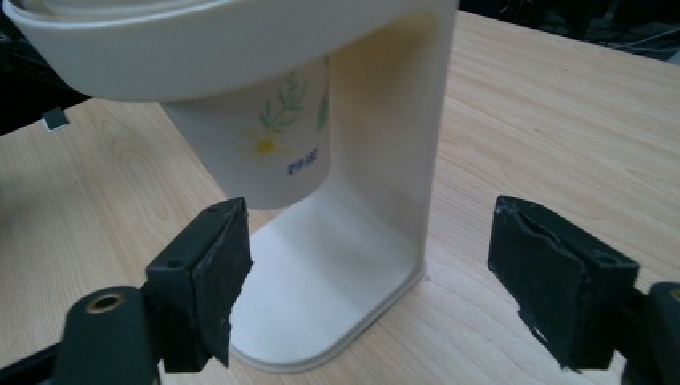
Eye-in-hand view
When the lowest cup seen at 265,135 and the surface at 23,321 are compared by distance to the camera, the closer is the lowest cup seen at 265,135.
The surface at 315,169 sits five inches from the camera.
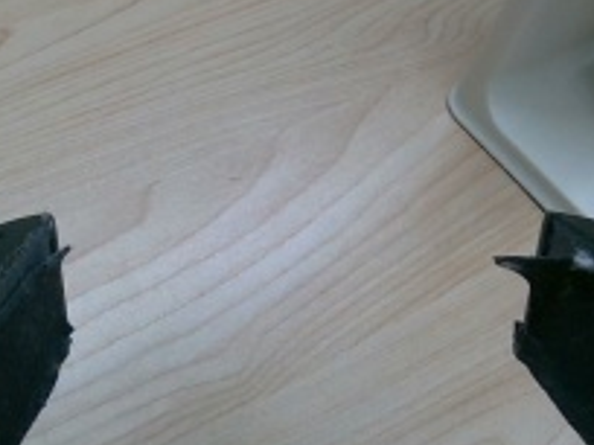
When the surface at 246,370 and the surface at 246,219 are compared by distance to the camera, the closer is the surface at 246,370.
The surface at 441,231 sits nine inches from the camera.
